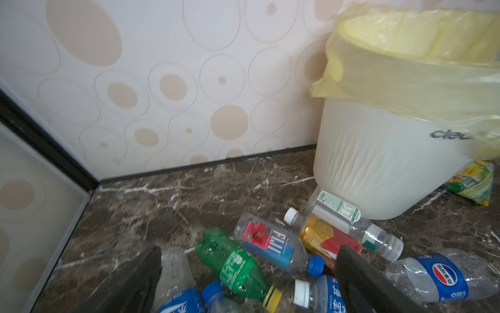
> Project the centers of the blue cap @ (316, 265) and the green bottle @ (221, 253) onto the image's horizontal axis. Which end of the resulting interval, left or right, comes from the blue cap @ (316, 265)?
Right.
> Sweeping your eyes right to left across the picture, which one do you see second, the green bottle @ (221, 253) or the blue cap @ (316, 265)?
The green bottle.
